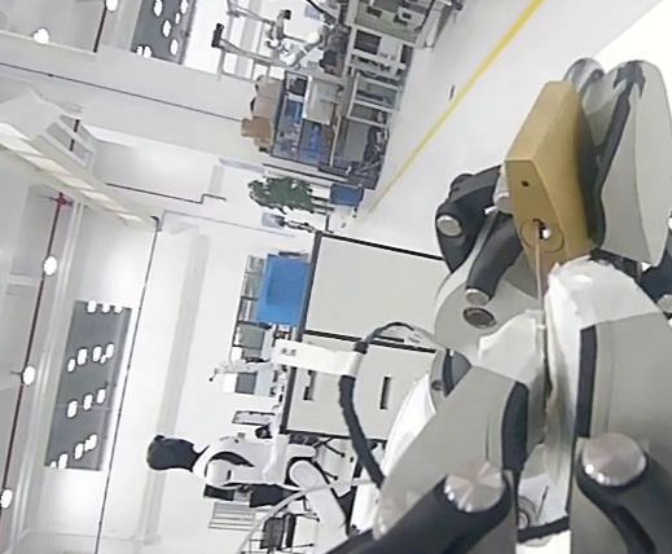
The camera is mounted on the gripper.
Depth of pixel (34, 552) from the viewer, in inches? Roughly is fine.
Its depth is about 264 inches.

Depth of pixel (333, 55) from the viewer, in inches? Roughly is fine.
Its depth is about 235 inches.

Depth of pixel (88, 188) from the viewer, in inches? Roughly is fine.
Its depth is about 250 inches.

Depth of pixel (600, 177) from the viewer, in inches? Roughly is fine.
Its depth is about 6 inches.

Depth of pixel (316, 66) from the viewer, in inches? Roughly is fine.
Its depth is about 240 inches.

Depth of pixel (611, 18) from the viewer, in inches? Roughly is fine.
Its depth is about 87 inches.

